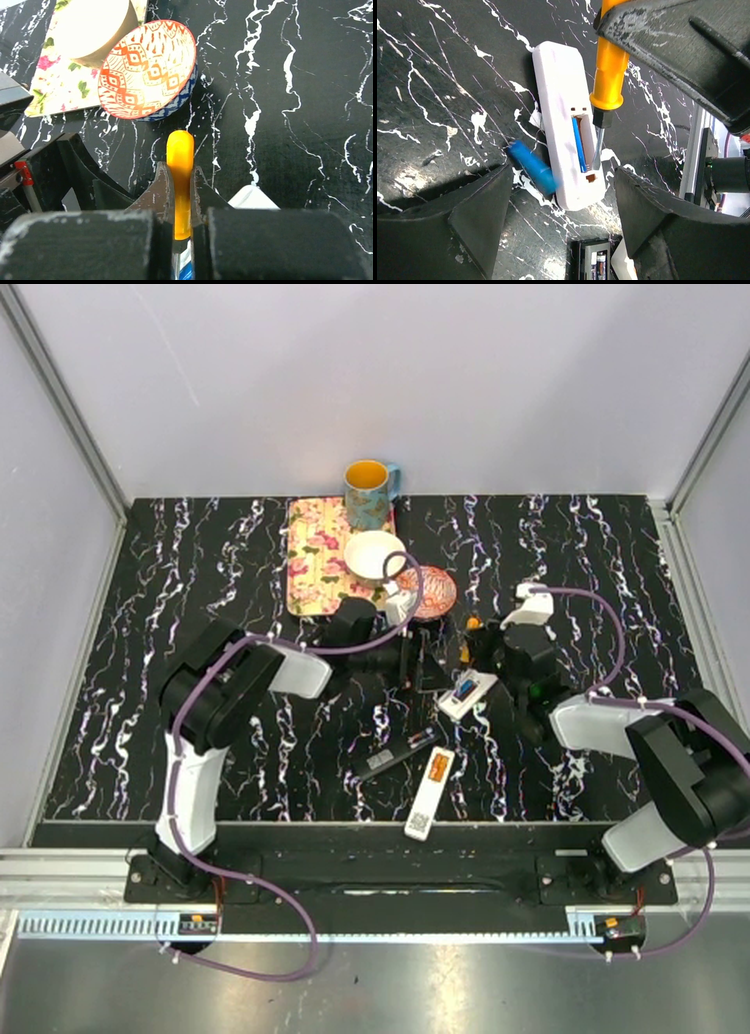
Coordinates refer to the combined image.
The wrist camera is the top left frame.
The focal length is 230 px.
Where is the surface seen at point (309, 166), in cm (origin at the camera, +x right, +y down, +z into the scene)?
(10.5, 2.1, 19.7)

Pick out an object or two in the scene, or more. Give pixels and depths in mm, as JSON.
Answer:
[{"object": "patterned bowl", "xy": [145, 69], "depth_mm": 284}, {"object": "cream cup", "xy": [96, 30], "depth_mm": 270}]

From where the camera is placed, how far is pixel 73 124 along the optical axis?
1.092ft

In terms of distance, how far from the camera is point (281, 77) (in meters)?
0.232

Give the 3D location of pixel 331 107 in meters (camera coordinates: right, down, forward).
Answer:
(0.129, -0.032, 0.205)

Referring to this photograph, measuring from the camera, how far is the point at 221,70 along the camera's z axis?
263 millimetres

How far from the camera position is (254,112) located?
231 mm

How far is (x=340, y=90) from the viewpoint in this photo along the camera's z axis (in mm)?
206

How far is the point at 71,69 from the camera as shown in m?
0.370

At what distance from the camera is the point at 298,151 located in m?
0.204

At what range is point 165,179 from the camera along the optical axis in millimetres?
111

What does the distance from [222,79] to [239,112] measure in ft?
0.154

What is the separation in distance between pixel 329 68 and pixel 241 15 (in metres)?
0.125

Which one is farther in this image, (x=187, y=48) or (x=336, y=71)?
(x=187, y=48)

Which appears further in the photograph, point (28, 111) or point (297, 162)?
point (28, 111)

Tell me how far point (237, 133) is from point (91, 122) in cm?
20.5

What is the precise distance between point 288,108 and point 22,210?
0.224 m
